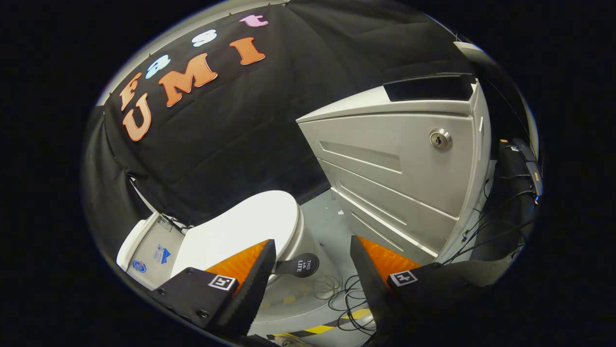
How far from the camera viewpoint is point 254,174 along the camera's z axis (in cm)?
110.5

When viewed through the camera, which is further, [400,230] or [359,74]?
[359,74]

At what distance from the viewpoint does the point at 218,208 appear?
1.127 m

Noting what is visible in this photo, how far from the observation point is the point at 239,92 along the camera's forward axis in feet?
2.708

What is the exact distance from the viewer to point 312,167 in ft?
4.079

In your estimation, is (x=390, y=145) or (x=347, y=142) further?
(x=347, y=142)

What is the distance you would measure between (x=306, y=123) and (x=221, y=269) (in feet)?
1.252

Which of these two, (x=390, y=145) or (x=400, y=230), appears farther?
(x=400, y=230)

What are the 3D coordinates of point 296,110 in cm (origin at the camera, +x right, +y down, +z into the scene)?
(-8.3, -49.3, 100.8)

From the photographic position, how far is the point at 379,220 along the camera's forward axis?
31.5 centimetres

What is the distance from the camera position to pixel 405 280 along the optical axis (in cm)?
5.4

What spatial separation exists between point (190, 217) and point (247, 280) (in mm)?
1483

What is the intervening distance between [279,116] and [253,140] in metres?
0.256

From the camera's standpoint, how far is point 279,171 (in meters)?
1.168

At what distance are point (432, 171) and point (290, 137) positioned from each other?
1028 mm

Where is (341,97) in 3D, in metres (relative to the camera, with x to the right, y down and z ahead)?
(0.250, -0.655, 1.064)

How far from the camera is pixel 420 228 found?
18.4cm

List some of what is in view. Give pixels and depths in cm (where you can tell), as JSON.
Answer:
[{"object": "toilet bowl", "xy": [307, 241]}, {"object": "square black-and-white marker", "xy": [222, 282], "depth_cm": 5.8}, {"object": "dark flat panel", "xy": [429, 88]}, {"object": "pale grey drawer cabinet", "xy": [400, 162], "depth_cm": 16.5}, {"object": "toilet lid", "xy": [249, 226]}, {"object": "grey floor", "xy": [327, 216], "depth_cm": 99.8}]
